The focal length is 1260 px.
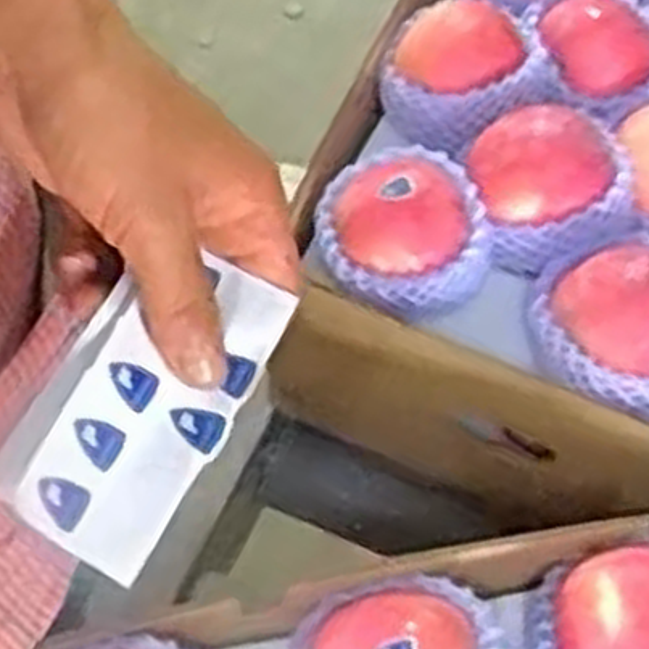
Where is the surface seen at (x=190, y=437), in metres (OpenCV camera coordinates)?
(-0.040, 0.034, 0.384)

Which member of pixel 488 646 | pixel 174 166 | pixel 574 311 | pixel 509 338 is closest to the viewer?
pixel 174 166

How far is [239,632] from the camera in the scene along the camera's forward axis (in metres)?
0.599

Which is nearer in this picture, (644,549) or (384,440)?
(644,549)

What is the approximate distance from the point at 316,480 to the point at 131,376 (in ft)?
1.484

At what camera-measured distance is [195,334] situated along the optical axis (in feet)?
1.241

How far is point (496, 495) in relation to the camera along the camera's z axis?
771mm

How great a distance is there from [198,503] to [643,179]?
1.135 feet

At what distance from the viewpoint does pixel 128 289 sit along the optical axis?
1.242 ft

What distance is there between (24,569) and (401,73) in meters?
0.405

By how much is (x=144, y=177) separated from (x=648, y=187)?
44.6 cm

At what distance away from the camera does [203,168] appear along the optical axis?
364mm

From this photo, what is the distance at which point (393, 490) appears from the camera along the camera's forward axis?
80.9 centimetres

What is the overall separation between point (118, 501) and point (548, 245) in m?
0.387

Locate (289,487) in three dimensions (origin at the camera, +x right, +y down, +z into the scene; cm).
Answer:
(-2.3, 10.4, 82.2)

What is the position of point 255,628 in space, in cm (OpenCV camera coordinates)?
(-3.2, 14.1, 60.0)

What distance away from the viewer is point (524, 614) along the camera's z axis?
2.010 ft

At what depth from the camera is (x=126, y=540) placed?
364 mm

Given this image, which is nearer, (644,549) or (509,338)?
(644,549)

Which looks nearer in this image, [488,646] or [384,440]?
[488,646]

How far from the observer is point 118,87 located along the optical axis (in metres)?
0.343

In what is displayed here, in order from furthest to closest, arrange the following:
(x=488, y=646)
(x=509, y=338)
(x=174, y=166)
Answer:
(x=509, y=338)
(x=488, y=646)
(x=174, y=166)
